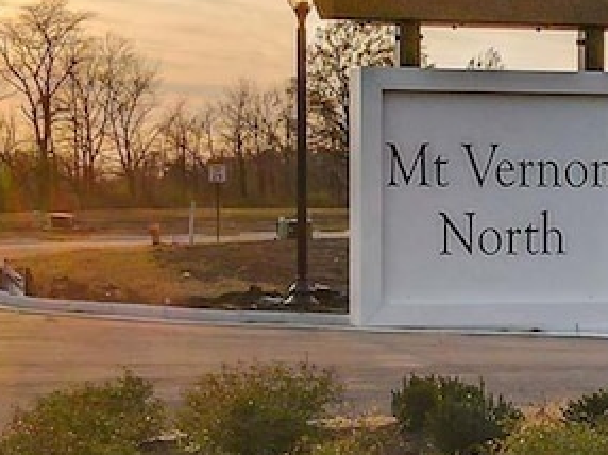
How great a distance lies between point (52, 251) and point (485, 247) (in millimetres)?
28257

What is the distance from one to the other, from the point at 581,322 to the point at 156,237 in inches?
1087

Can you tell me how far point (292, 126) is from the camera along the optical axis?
133 feet

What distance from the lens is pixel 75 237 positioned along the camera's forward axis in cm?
3871

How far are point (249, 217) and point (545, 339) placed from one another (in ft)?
98.6

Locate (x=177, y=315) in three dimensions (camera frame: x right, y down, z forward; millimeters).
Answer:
(-1645, 1145, 17617)

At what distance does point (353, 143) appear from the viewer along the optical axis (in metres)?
4.06

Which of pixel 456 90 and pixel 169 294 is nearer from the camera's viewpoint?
pixel 456 90

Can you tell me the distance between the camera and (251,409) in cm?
667

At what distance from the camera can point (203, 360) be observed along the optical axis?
1336cm

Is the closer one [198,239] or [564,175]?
[564,175]

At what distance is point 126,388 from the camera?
7.31 metres

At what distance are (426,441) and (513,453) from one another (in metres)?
2.06

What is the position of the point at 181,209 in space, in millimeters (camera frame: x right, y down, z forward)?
(-4618, -695, 50922)

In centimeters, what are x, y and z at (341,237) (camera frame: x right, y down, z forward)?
(90, 23, 3220)

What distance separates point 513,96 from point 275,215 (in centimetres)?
4144

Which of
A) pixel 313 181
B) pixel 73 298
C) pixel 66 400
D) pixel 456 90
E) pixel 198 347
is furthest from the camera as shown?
pixel 313 181

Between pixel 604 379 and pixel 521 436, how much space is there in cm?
711

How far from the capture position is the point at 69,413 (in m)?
6.42

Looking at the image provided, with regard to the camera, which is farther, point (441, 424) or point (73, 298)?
point (73, 298)

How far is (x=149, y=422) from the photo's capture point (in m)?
7.18

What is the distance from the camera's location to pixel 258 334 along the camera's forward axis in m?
15.8

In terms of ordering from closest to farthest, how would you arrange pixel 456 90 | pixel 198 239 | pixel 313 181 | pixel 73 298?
pixel 456 90, pixel 73 298, pixel 198 239, pixel 313 181
